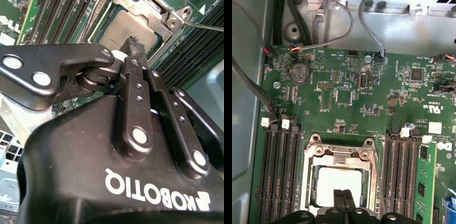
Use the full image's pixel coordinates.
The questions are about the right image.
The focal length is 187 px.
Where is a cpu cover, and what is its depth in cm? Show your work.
Location: (336, 150)
Edges: (302, 173), (379, 176)
Size in the image = √((379 - 302)² + (176 - 173)²) = 77 px
Real size ≈ 7.8 cm
Depth = focal length · real size / size in the image = 187 · 7.8 / 77 = 18.9 cm
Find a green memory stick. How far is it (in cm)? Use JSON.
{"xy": [425, 182], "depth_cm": 16.8}
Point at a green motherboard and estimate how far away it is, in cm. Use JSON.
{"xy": [348, 94], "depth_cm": 19.5}
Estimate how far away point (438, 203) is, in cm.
18.6
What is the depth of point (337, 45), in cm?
21.3
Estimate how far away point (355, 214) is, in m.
0.103
